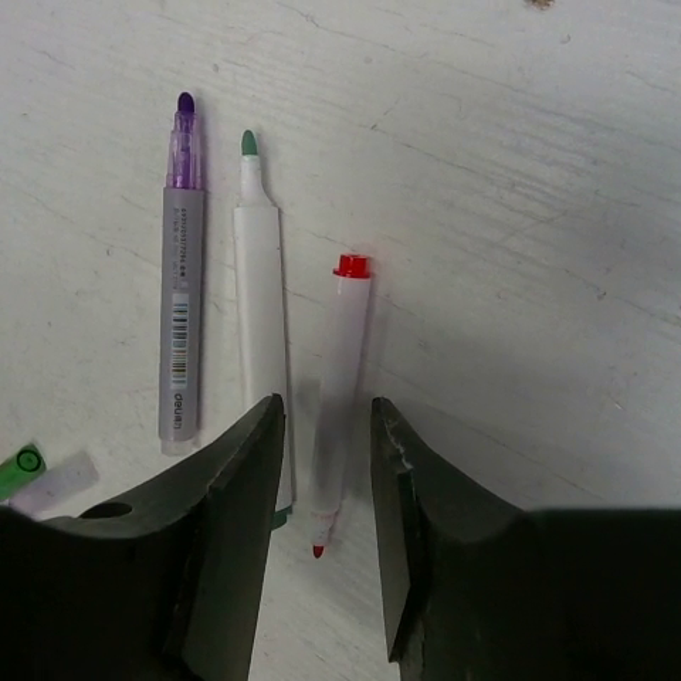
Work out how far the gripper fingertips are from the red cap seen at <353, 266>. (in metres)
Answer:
About 0.039m from the red cap seen at <353, 266>.
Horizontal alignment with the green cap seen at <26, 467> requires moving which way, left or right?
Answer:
I'd say left.
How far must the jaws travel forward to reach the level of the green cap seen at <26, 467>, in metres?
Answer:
About 0.016m.
